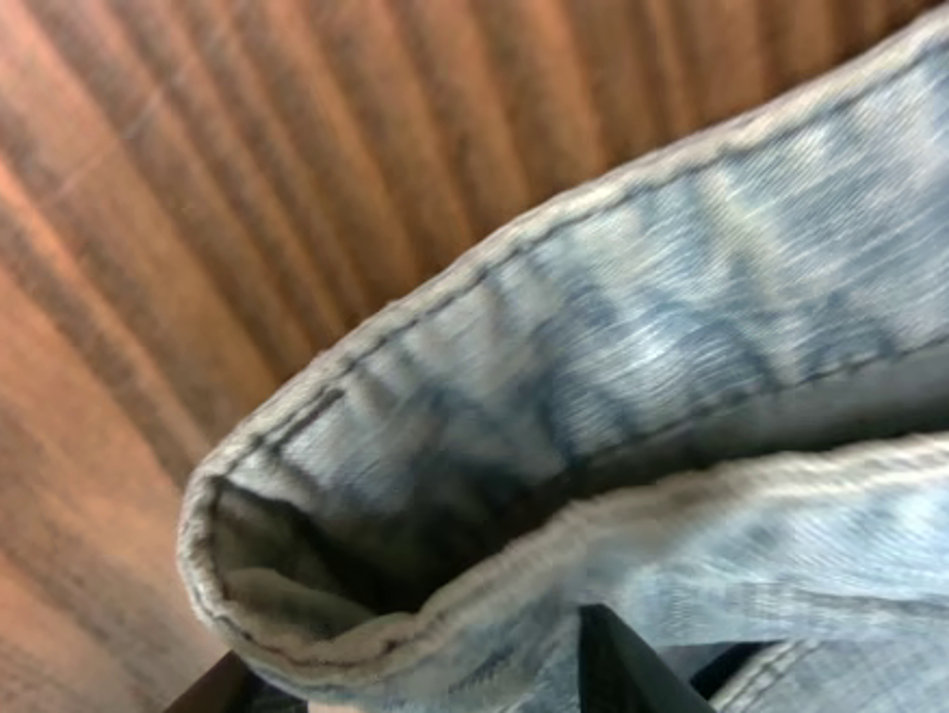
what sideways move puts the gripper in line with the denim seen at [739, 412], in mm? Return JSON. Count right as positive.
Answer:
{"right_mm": 42}
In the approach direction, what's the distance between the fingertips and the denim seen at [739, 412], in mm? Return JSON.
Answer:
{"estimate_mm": 17}
